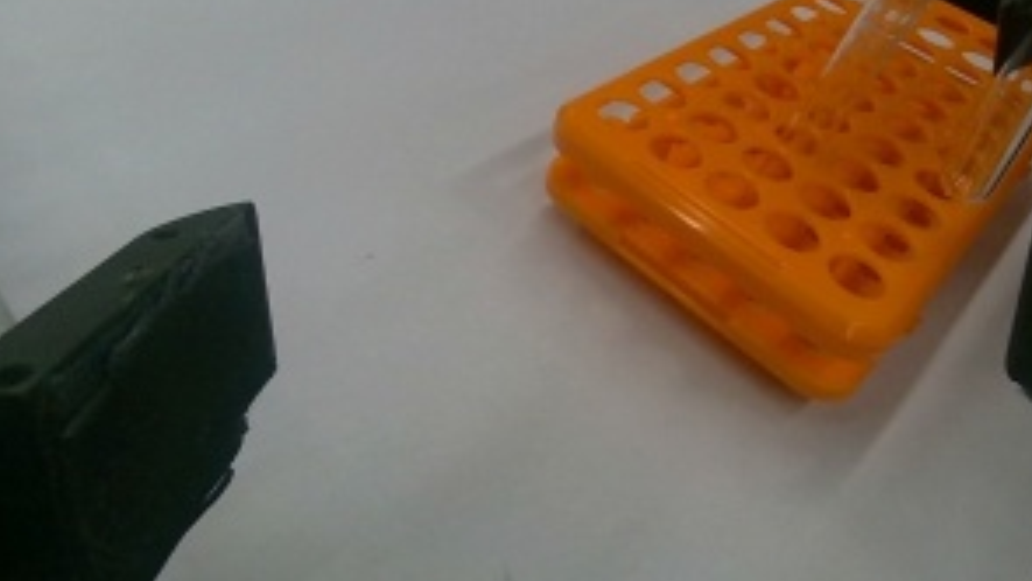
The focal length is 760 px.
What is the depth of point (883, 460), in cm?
23.4
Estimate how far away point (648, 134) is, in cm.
24.9
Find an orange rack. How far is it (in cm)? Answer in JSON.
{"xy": [802, 236], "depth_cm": 23.4}
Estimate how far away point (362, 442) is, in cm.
20.6
